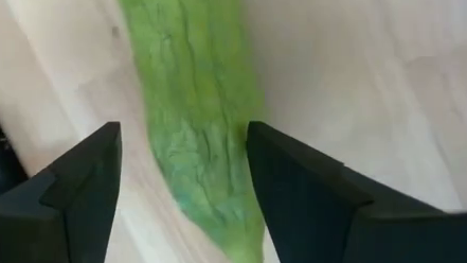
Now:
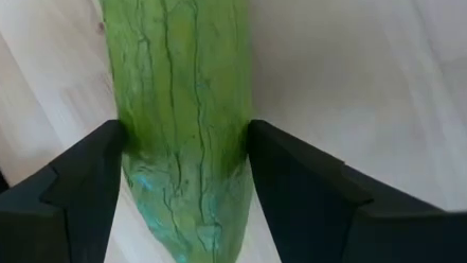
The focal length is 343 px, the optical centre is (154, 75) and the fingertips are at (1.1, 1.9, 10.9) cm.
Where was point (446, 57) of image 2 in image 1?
[409, 58]
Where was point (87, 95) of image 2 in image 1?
[102, 91]
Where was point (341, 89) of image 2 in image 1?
[326, 84]
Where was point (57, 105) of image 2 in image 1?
[75, 100]
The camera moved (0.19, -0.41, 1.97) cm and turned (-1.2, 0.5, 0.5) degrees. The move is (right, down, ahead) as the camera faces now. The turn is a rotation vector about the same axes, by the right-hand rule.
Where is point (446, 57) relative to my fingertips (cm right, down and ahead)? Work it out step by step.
Match in image 1: (409, 58)
Lens distortion: small
Corrected for the turn = (409, 58) rotated by (1.2, -0.5, -0.5) degrees = (405, 49)
Parallax in x = 405 - 446 = -41 px
Pixels from centre = 405 - 154 = 251 px
Depth = (focal length · move right - pixels from centre · move ahead) / parallax = (343 · 0.19 - 251 · 1.97) / (-41) = (65.17 - 494.47) / (-41) = -429.3 / (-41) = 10.5 cm
Right of the camera ≈ 9.1 cm
Down from the camera ≈ -0.5 cm
From the fingertips = (right, down, depth) - fingertips = (9.1, -0.5, 10.5) - (1.1, 1.9, 10.9) = (8.0, -2.4, -0.4) cm
Would the fingertips close on that exact spot? no
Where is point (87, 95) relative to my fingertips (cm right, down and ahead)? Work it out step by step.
Match in image 1: (102, 91)
Lens distortion: small
Corrected for the turn = (102, 91) rotated by (1.2, -0.5, -0.5) degrees = (99, 84)
Parallax in x = 99 - 87 = 12 px
Pixels from centre = 99 - 154 = -55 px
Depth = (focal length · move right - pixels from centre · move ahead) / parallax = (343 · 0.19 - (-55) · 1.97) / 12 = (65.17 - (-108.35)) / 12 = 173.52 / 12 = 14.5 cm
Right of the camera = (x - centre x) · depth / focal length = (87 - 154) · 14.5 / 343 = -2.8 cm
Down from the camera = (y - centre y) · depth / focal length = (95 - 75) · 14.5 / 343 = 0.8 cm
From the fingertips = (right, down, depth) - fingertips = (-2.8, 0.8, 14.5) - (1.1, 1.9, 10.9) = (-3.9, -1.1, 3.6) cm
Would the fingertips close on that exact spot? no
